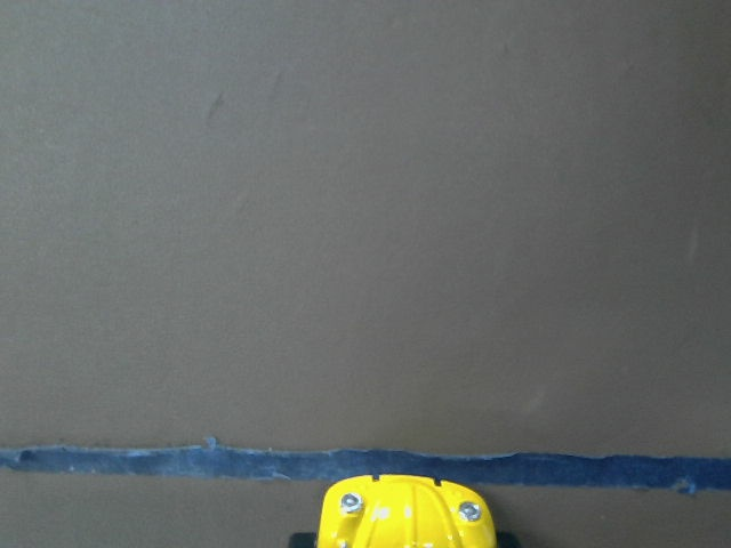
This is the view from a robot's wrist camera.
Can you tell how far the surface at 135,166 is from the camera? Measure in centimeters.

Maybe 15.8 centimeters.

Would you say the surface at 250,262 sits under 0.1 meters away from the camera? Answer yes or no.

no

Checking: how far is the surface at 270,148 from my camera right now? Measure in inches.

Estimated at 6.3 inches.

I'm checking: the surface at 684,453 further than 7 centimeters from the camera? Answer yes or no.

yes

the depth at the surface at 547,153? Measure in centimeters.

Approximately 16.4 centimeters.

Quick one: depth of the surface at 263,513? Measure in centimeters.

Around 15.3 centimeters.

